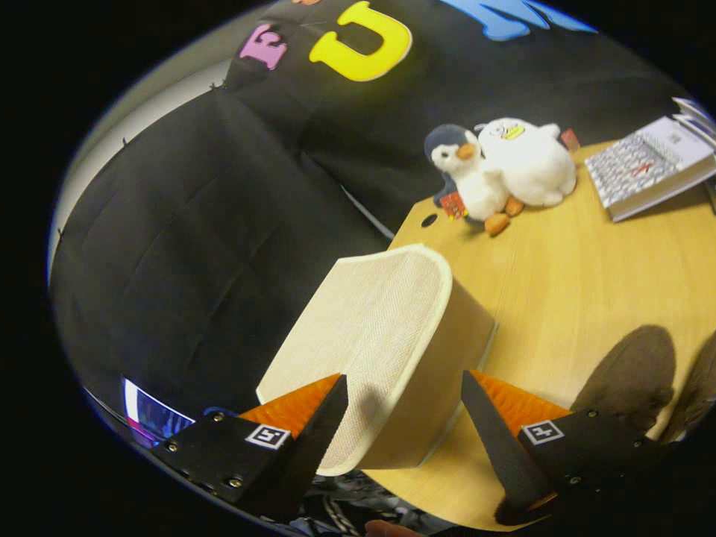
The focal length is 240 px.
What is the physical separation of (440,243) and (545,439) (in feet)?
1.741

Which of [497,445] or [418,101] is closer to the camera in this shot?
[497,445]

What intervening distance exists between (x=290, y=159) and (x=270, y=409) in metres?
1.081

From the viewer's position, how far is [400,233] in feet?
2.580

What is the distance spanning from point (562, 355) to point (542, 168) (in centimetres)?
31.9

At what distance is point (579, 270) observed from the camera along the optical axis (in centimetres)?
21.2

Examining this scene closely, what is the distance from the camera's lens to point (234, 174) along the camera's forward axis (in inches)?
33.21

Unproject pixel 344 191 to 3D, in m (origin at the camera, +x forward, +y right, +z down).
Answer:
(1.033, -0.068, -0.388)

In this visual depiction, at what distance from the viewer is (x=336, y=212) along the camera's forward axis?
3.335ft

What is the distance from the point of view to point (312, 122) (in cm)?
75.6

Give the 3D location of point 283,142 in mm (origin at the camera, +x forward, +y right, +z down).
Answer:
(908, -353, -621)

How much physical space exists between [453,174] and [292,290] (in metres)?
0.731

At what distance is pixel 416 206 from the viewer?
0.845 metres

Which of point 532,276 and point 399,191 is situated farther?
point 399,191

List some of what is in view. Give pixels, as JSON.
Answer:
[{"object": "closed cream mesh-lidded storage box", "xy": [377, 350]}]

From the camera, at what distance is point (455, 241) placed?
49.7 cm

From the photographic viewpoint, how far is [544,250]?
0.284 metres

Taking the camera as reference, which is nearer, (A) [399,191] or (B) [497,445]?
(B) [497,445]
